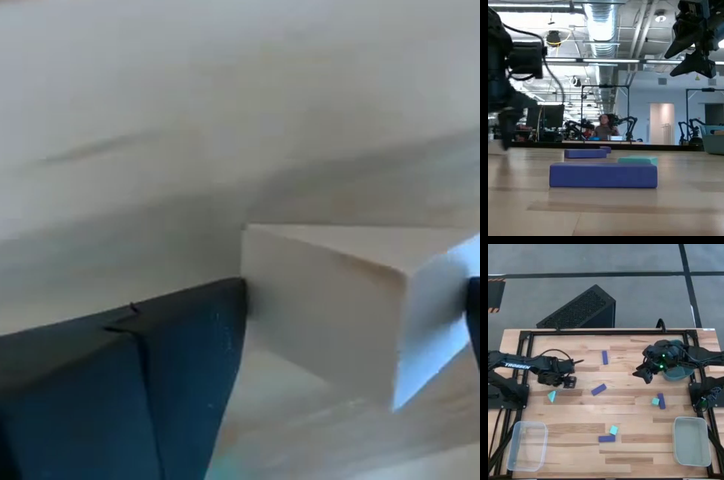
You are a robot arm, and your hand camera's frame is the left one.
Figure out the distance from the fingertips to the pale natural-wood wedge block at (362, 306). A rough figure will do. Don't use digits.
sixteen millimetres
